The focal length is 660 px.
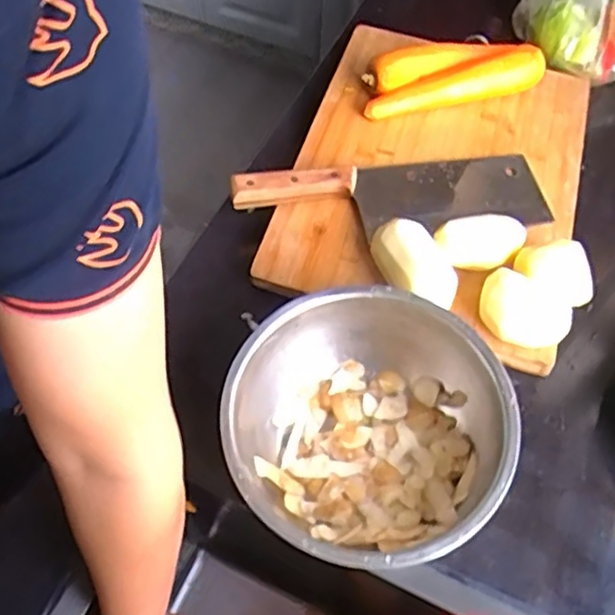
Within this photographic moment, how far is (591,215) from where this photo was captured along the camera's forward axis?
2.219 ft

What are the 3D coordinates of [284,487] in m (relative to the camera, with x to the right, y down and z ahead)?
(-0.017, 0.135, 0.492)

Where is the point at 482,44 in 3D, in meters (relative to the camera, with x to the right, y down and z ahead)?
(0.187, -0.281, 0.700)

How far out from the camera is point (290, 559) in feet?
2.098

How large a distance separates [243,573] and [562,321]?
0.385 metres

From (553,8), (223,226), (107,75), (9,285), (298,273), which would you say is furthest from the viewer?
(553,8)

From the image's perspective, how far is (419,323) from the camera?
0.495 m

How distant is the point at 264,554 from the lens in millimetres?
645

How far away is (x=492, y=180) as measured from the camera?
2.068ft

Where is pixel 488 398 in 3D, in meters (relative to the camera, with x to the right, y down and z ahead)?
(0.134, 0.068, 0.485)

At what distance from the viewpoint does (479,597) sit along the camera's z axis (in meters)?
0.468

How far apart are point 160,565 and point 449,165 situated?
16.99 inches

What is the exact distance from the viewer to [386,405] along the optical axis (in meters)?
0.531

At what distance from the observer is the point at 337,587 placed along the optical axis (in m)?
0.623

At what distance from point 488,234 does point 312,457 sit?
0.777 ft

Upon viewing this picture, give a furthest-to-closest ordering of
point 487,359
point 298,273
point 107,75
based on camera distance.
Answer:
point 298,273
point 487,359
point 107,75

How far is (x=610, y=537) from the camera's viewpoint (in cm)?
49.8

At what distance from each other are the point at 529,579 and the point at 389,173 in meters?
0.365

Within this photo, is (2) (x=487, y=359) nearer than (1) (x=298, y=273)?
Yes

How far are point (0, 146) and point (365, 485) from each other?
377mm

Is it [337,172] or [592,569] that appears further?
[337,172]

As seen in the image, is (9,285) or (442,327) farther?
(442,327)

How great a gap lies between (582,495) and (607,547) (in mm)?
40
